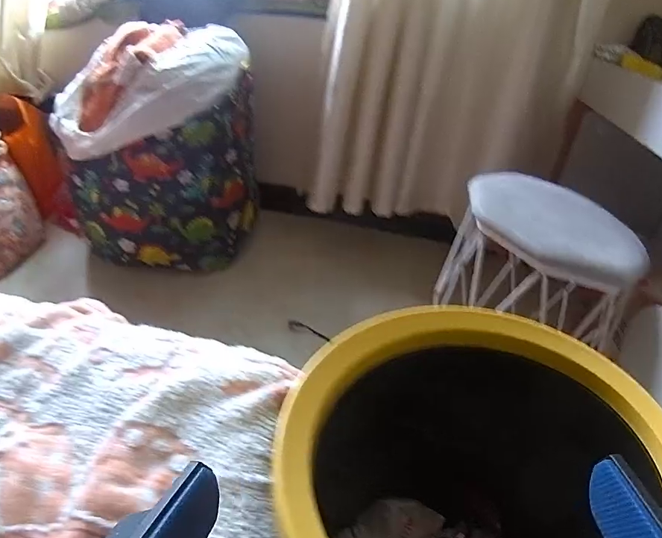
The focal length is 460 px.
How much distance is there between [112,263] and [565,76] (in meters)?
1.316

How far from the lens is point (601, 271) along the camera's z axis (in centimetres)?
61.7

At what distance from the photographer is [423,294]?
4.064 ft

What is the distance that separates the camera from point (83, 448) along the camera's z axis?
219 mm

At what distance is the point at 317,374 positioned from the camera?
10.06 inches

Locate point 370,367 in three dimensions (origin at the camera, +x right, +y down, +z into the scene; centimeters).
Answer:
(2.5, 6.2, 28.6)

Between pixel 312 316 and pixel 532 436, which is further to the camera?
pixel 312 316

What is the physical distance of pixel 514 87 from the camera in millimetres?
1041

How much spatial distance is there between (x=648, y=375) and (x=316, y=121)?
1.056 m

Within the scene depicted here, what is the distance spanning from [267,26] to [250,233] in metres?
0.620

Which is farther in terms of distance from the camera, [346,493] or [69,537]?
[346,493]

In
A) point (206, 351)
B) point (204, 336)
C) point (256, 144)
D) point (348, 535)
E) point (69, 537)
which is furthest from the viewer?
point (256, 144)

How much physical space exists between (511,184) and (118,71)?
880mm

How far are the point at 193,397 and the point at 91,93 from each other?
97.8cm

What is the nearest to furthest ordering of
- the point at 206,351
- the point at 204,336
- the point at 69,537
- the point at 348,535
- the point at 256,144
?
the point at 69,537
the point at 206,351
the point at 348,535
the point at 204,336
the point at 256,144

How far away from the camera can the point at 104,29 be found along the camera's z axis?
1254mm

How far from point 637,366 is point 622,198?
779 mm

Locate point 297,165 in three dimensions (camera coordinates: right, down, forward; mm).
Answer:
(-107, -315, 1374)

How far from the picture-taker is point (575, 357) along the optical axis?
11.85 inches

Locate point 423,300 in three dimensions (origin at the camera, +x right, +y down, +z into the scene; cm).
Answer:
(24.7, 8.3, 121.9)

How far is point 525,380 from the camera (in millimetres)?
319

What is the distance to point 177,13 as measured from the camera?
3.732ft

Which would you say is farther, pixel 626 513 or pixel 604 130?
pixel 604 130
